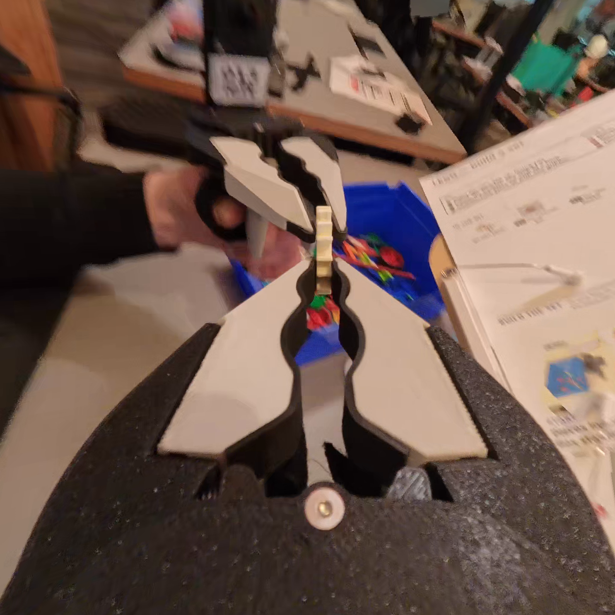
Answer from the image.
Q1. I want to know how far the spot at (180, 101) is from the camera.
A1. 66.0 centimeters.

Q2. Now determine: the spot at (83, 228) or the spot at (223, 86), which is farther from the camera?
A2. The spot at (83, 228), it's more distant.

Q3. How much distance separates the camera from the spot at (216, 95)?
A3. The depth is 23.3 centimeters.

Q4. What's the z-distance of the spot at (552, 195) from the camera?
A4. Estimated at 28.0 centimeters.

